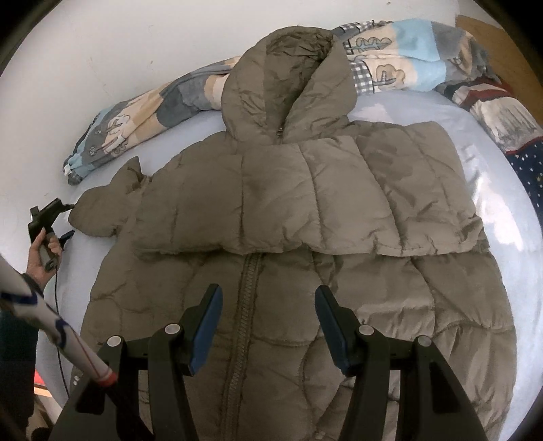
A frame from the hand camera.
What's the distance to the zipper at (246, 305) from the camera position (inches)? 6.6 inches.
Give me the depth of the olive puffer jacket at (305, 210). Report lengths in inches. 7.1 inches.
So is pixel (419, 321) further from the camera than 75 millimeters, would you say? Yep.
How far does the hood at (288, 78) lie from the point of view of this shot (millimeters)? 351 millimeters.
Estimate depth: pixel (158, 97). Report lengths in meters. 0.477 meters.
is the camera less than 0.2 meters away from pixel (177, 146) Nope.
